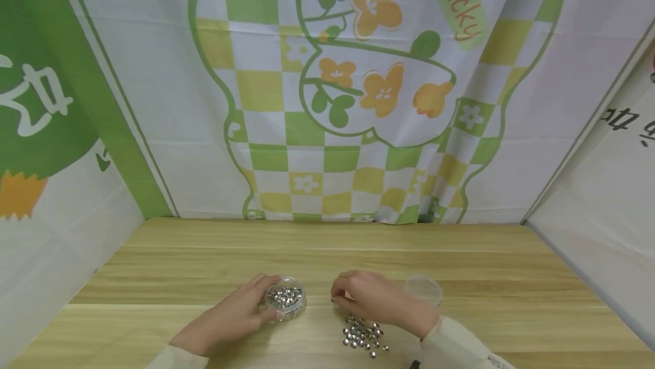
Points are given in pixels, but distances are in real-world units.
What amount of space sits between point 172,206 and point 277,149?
34.3cm

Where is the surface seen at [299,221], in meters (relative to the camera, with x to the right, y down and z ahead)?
(-0.094, 0.109, 0.656)

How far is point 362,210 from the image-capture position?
0.626 m

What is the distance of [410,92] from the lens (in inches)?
18.00

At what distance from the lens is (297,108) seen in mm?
445

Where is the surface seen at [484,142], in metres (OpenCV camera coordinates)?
(0.307, -0.095, 0.519)

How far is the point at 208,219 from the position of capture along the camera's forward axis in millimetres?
646

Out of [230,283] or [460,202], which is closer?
[230,283]

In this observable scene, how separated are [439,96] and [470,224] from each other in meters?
0.421

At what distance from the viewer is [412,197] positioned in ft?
1.974

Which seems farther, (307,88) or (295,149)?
(295,149)

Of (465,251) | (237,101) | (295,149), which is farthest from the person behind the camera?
(465,251)

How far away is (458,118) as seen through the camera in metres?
0.538

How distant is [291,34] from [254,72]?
0.282 feet

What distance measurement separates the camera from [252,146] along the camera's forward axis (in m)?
0.487

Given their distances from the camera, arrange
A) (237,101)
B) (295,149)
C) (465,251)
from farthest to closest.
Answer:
1. (465,251)
2. (295,149)
3. (237,101)

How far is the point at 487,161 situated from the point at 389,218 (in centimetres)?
27.0

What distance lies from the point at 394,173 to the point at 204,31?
1.422 ft

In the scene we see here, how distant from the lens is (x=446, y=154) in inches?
23.37

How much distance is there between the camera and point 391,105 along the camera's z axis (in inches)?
18.30

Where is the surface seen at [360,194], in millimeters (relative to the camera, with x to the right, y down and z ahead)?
(58, 27, 589)

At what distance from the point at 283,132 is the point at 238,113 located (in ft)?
0.279

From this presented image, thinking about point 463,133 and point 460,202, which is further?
point 460,202
